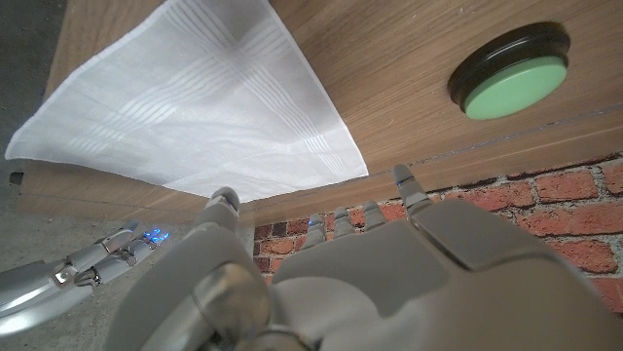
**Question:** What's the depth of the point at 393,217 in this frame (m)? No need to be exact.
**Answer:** 0.69 m.

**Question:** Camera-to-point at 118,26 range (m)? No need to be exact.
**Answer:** 0.15 m.

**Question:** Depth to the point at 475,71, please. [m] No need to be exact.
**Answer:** 0.19 m.

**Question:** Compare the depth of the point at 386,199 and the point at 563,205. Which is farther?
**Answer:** The point at 386,199.

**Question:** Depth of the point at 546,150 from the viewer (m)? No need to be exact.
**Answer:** 0.41 m.

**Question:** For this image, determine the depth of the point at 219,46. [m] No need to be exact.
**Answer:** 0.17 m.

